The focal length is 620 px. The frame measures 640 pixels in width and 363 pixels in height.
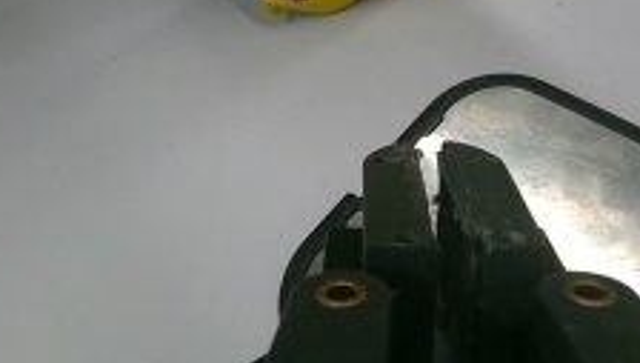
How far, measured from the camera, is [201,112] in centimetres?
27.6

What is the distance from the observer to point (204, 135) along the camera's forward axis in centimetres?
26.9

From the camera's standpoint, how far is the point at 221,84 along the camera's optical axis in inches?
11.09

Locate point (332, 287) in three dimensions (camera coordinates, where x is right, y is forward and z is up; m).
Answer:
(0.002, 0.073, -0.012)

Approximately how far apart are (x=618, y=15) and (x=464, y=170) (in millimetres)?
182

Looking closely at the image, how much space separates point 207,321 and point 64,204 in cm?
9.4

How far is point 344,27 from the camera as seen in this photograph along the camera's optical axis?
0.28 metres

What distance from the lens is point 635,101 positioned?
211mm

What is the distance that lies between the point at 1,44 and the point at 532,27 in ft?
0.91

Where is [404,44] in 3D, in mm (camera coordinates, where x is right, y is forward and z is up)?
(36, 260, 58)

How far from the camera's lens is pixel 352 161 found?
0.24m

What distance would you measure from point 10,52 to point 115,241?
151mm

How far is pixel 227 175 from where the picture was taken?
0.25 meters

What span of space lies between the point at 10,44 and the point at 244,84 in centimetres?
15.2

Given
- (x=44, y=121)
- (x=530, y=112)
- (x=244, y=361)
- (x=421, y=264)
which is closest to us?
(x=421, y=264)

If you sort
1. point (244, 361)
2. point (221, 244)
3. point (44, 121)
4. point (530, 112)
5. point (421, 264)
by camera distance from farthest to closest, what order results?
point (44, 121) → point (221, 244) → point (244, 361) → point (530, 112) → point (421, 264)

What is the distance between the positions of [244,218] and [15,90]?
161 millimetres

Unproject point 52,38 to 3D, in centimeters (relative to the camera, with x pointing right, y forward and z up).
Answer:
(-13.9, 33.7, 7.5)

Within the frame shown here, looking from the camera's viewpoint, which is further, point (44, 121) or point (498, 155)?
point (44, 121)

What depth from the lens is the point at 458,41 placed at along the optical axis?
0.824 ft

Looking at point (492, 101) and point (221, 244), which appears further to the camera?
point (221, 244)

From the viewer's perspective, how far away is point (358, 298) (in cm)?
7.0

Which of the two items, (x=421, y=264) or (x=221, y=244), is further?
(x=221, y=244)
